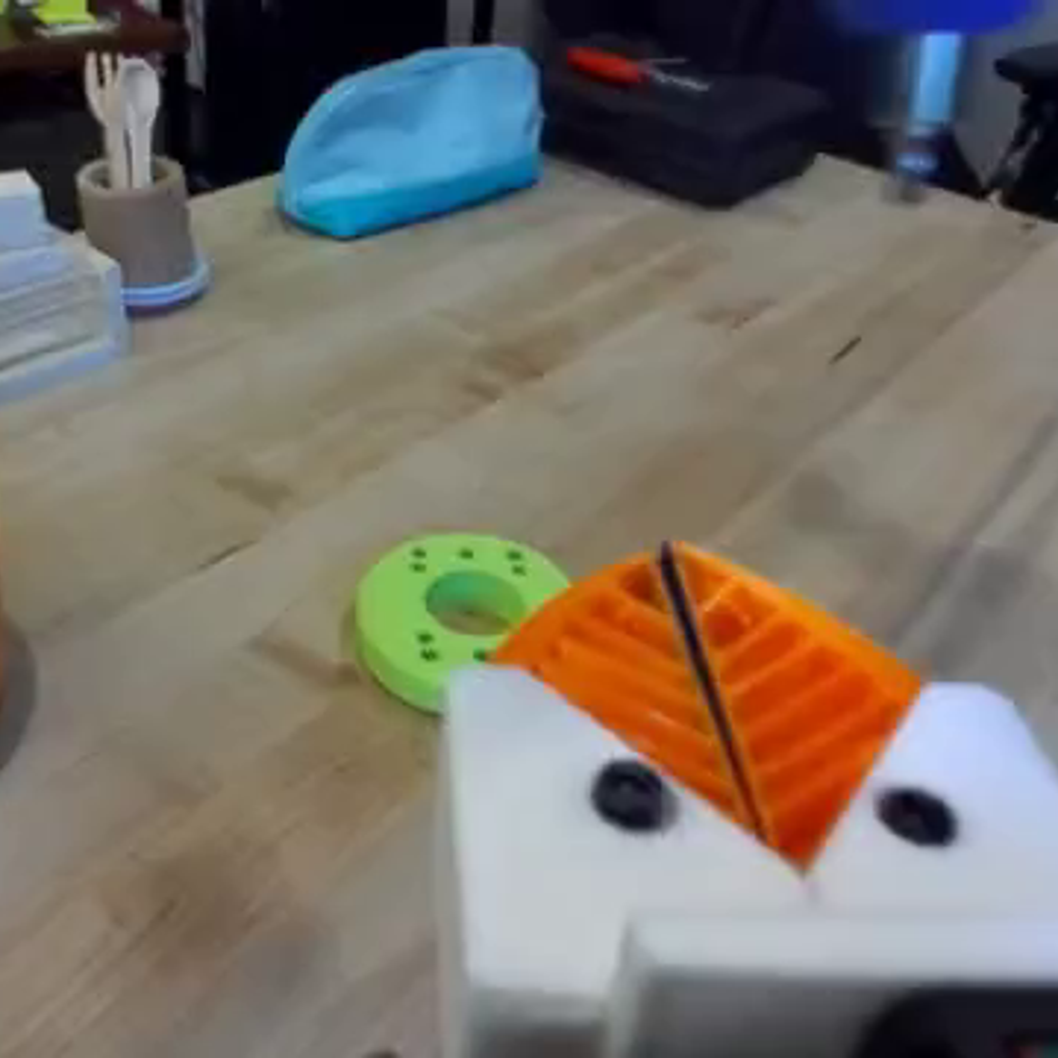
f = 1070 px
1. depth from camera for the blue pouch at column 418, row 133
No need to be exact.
roughly 72 centimeters
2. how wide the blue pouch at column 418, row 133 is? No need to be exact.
roughly 10 centimeters
